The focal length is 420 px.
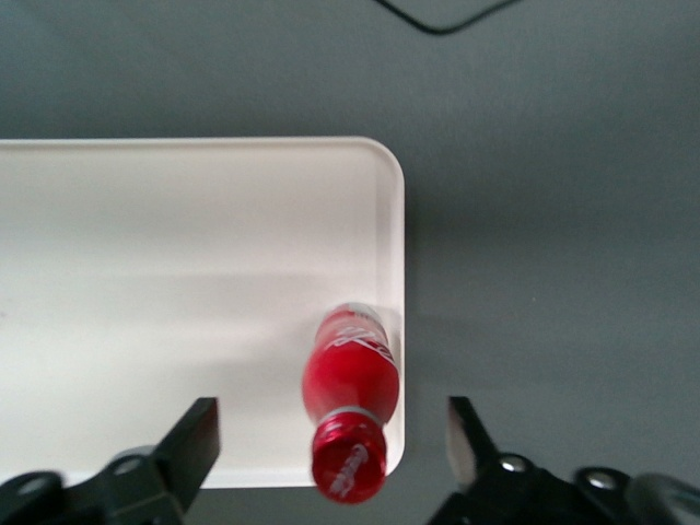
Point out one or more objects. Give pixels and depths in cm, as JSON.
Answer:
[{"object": "tray", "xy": [165, 273], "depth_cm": 31.8}, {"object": "bottle", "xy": [353, 409], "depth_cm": 16.6}]

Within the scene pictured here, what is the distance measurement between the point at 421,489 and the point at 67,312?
0.310 m

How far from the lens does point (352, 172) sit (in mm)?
316

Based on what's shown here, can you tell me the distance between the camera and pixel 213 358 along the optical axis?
324mm

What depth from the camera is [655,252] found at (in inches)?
12.94

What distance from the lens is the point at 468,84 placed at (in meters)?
0.314

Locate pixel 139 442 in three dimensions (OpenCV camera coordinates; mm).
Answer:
(-169, 140, 327)

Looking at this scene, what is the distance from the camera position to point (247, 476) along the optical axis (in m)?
0.332

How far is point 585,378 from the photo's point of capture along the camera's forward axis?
33.5cm

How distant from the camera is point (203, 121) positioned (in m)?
0.310

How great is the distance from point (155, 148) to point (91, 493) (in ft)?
0.885

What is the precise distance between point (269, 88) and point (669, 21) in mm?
305

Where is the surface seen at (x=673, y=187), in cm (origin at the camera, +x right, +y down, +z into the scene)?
(24.8, -5.9, 32.5)

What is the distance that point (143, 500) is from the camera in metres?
0.081

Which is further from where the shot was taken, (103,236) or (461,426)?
(103,236)

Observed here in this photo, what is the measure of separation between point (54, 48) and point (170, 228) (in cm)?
15.3

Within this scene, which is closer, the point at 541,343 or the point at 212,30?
the point at 212,30
